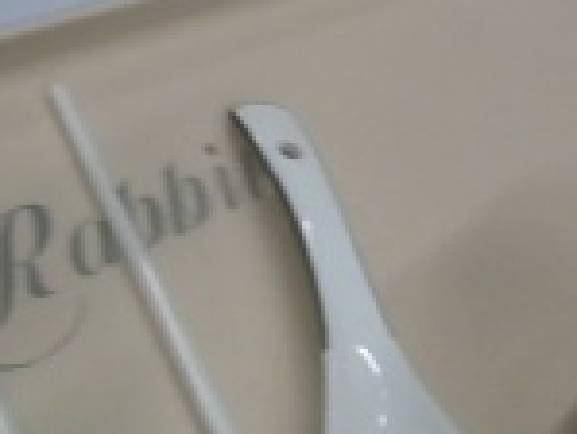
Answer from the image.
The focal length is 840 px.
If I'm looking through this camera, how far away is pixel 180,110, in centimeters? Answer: Its depth is about 20.9 centimeters.
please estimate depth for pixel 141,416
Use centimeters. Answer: Roughly 17.1 centimeters from the viewpoint.
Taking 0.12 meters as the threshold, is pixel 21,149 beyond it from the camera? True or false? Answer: True
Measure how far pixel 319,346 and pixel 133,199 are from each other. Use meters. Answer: 0.055 meters or so.
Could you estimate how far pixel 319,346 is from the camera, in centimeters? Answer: About 19.7 centimeters.
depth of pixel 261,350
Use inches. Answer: 7.4 inches.
